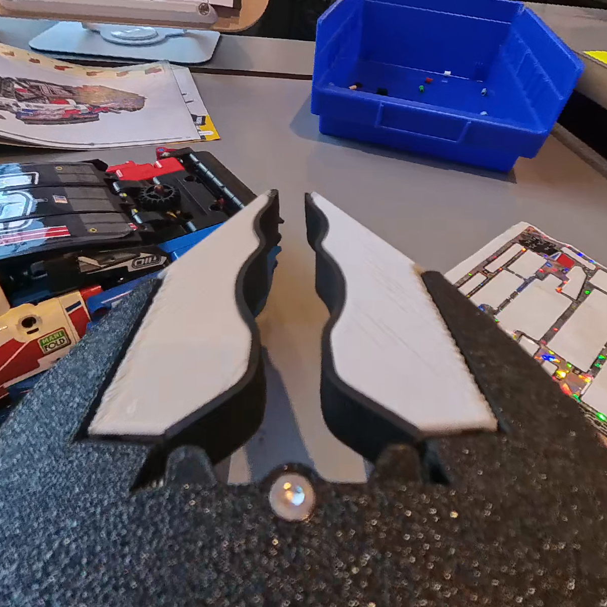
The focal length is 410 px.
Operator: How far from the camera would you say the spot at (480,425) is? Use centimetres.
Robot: roughly 6.9 centimetres
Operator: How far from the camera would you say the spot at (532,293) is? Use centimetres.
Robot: roughly 26.7 centimetres
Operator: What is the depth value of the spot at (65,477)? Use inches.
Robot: roughly 2.4 inches
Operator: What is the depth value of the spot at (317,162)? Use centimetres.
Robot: roughly 34.8 centimetres
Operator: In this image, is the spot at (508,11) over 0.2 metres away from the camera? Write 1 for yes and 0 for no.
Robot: 1
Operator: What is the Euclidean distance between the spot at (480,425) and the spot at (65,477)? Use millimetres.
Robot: roughly 62 millimetres
